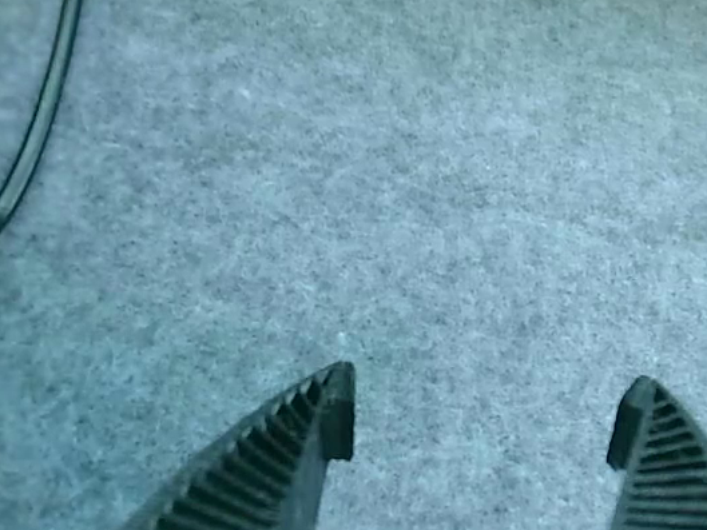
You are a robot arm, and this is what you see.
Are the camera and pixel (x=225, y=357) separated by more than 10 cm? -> yes
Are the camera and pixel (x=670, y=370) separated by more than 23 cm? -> no
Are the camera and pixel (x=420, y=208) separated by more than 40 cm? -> no
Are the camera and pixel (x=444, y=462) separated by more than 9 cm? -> yes
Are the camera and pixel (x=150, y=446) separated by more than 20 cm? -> no
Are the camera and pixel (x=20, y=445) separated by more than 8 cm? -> yes
